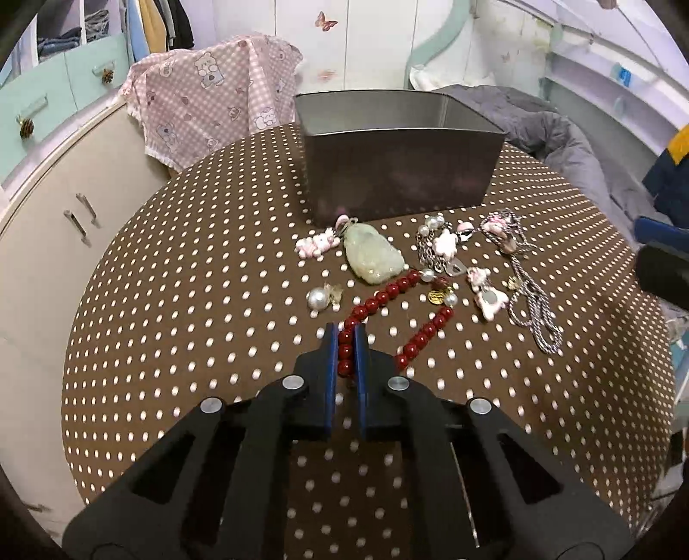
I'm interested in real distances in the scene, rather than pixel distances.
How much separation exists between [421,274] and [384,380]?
83 mm

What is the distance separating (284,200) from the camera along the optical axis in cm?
19.6

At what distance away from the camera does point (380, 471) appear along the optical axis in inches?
3.45

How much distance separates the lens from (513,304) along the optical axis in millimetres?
140

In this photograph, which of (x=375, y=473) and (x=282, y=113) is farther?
(x=282, y=113)

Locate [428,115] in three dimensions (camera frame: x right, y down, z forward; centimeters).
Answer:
(7.8, -14.3, 21.3)

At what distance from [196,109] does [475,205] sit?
0.914m

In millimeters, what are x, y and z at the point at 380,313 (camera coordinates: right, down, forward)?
(18, 25, 138)

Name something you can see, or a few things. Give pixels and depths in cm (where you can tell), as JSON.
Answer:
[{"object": "pale green jade pendant", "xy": [374, 259], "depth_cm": 15.2}, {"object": "pink checked cloth", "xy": [211, 99], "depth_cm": 66.6}, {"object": "grey metal box", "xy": [396, 172], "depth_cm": 15.5}, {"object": "pearl charm", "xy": [317, 297], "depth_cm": 13.6}, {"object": "brown dotted table", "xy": [193, 302], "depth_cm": 13.9}, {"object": "silver chain", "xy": [534, 302]}]

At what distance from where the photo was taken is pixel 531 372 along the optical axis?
0.112 metres

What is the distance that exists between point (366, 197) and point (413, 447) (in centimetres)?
14.3

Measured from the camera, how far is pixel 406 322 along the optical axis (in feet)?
0.442

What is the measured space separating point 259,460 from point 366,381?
44 mm

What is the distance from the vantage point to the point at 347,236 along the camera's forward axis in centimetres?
16.3

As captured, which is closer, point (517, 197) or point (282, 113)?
point (517, 197)

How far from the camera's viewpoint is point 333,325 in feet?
0.378

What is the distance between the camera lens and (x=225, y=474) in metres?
0.050

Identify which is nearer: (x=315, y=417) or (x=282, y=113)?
(x=315, y=417)
